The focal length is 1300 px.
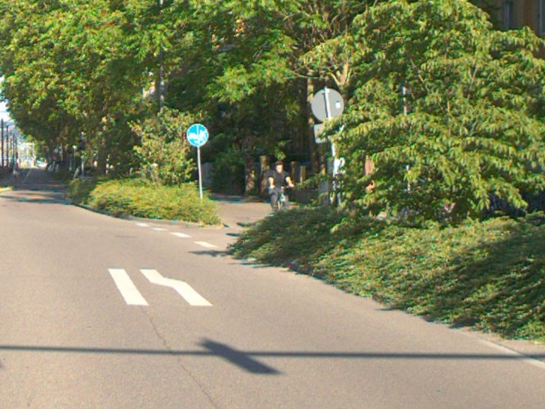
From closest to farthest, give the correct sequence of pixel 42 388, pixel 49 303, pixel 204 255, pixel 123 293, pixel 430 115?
pixel 42 388, pixel 49 303, pixel 123 293, pixel 430 115, pixel 204 255

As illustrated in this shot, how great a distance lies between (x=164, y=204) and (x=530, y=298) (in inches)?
972

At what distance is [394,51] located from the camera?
727 inches

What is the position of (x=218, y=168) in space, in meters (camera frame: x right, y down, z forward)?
(-2.84, -1.78, 68.30)

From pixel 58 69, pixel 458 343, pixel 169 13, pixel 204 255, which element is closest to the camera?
pixel 458 343

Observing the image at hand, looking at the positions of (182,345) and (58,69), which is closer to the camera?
(182,345)

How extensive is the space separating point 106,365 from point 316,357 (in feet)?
6.23

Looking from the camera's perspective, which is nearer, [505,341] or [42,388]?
[42,388]

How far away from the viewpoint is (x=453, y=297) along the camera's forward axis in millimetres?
14287

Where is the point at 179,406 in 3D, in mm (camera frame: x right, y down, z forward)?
(-625, 1294, 8798)

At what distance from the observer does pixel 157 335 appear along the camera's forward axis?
12.5 metres

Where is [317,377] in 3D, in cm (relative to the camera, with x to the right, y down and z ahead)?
(34, 128, 1028)

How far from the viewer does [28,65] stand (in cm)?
7029

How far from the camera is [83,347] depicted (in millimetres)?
11446

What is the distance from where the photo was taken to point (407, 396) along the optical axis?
31.4 ft

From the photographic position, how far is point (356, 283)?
17.3 m

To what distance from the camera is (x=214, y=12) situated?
38403 millimetres

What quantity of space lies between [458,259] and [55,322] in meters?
4.64

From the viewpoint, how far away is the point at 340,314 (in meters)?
14.5

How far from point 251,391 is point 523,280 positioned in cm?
455

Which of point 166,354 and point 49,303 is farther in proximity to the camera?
point 49,303

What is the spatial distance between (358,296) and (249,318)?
2.70 m

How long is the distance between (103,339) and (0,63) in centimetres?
6288
